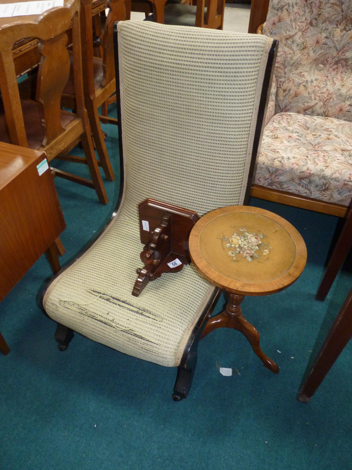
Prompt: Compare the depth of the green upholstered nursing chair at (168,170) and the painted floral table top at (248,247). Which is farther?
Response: the green upholstered nursing chair

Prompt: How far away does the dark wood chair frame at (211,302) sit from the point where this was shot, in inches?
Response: about 56.6 inches

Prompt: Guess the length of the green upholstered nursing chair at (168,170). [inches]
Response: about 36.3 inches

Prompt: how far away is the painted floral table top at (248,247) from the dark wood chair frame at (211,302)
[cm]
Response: about 22.6 centimetres

